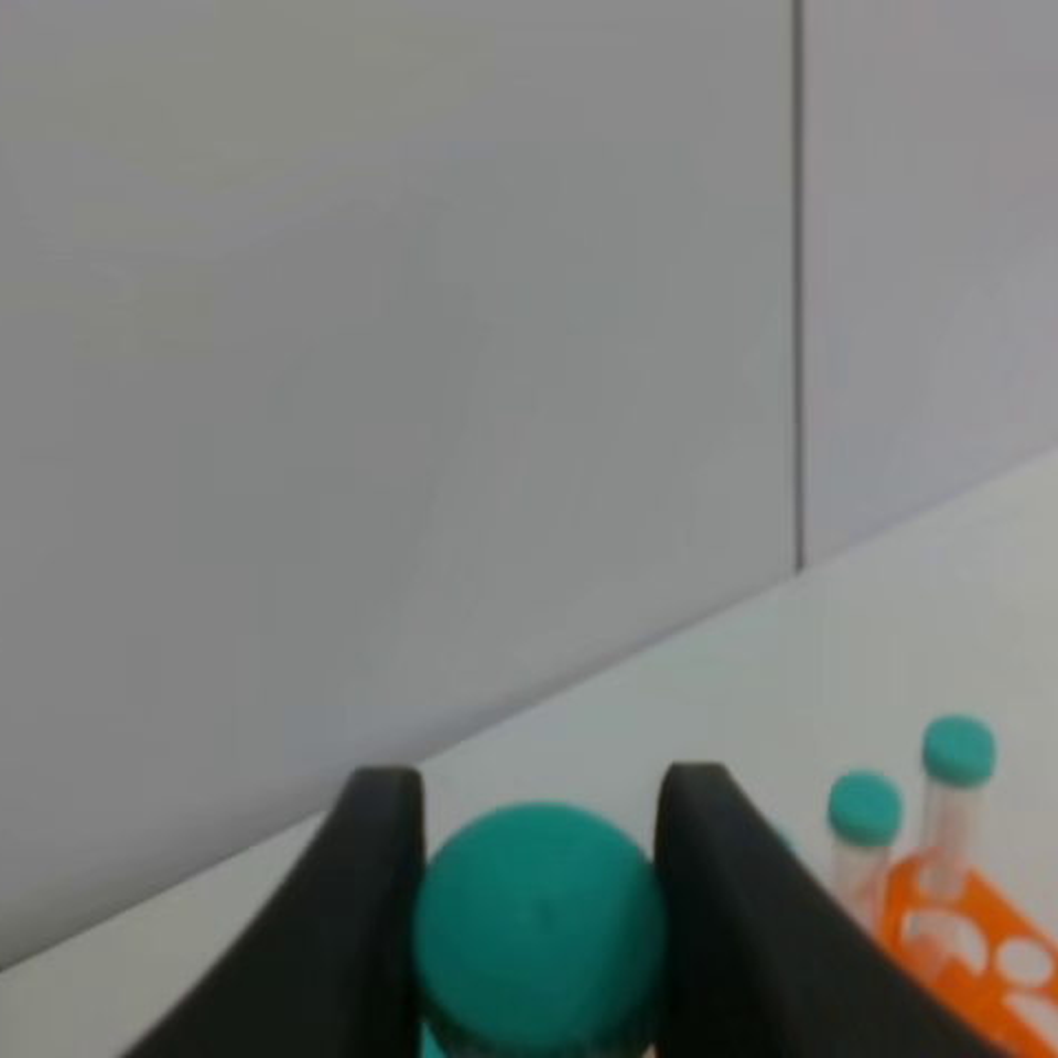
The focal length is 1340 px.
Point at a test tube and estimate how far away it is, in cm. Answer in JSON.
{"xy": [538, 937], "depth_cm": 10.0}
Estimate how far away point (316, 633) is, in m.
0.523
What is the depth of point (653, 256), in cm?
51.7
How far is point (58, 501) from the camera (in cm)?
43.8
